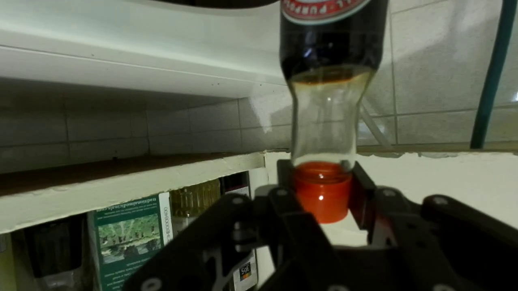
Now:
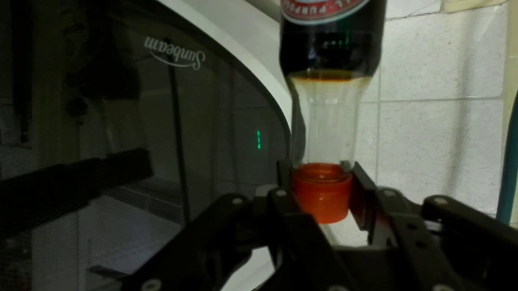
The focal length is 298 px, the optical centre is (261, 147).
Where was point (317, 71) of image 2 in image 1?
moved
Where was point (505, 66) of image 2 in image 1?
out of view
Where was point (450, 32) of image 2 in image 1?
out of view
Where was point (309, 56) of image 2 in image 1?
moved
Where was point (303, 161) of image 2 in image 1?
moved
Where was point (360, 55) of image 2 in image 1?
moved
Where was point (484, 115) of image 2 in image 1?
out of view
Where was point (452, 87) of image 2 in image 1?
out of view
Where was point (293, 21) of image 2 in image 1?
moved
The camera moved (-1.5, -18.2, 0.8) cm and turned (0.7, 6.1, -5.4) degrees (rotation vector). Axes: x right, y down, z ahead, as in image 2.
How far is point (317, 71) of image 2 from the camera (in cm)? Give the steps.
In image 1: it moved, so can't triangulate
Depth by eye ~ 12.7 cm
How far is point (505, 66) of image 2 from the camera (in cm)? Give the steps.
In image 1: out of view, so can't triangulate
Depth by eye ~ 26.3 cm
